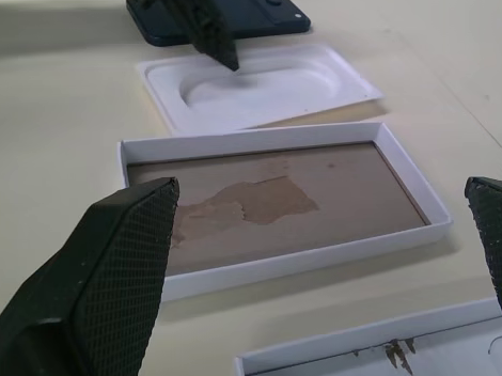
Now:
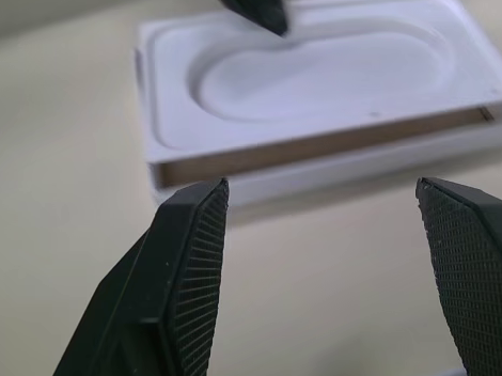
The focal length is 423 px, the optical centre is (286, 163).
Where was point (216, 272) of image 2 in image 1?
on the gripper
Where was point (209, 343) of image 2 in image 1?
on the gripper
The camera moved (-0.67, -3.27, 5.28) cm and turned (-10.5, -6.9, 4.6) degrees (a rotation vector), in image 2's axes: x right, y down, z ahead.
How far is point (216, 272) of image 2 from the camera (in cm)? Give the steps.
Same point in image 1: it moves with the camera, so can't triangulate
Estimated depth ≈ 8.2 cm
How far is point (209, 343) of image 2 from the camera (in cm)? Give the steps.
Same point in image 1: it moves with the camera, so can't triangulate
Estimated depth ≈ 7.6 cm
